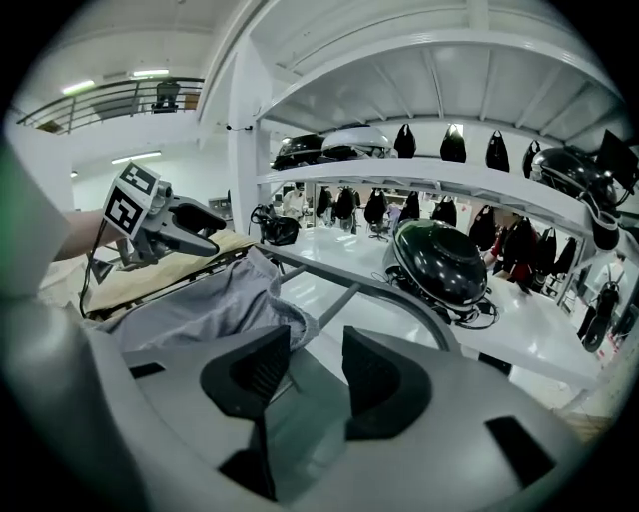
Q: The spot at pixel <229, 257> is how far from the camera?
1: 36 cm 2: 23 cm 3: 14 cm
A: 1
Q: How far away from the viewer does the spot at pixel <351, 241> sit?
1: 26 cm 2: 52 cm 3: 105 cm
A: 3
Q: Quick one: depth of the spot at pixel <351, 172>?
1: 45 cm 2: 29 cm 3: 69 cm
A: 1
